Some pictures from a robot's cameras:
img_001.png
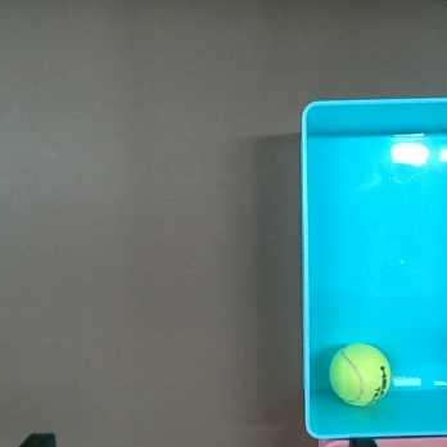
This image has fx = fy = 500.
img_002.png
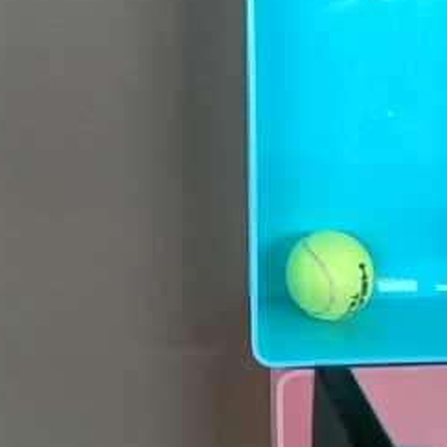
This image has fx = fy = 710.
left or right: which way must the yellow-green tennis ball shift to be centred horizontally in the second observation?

left

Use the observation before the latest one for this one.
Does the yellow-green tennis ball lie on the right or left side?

right

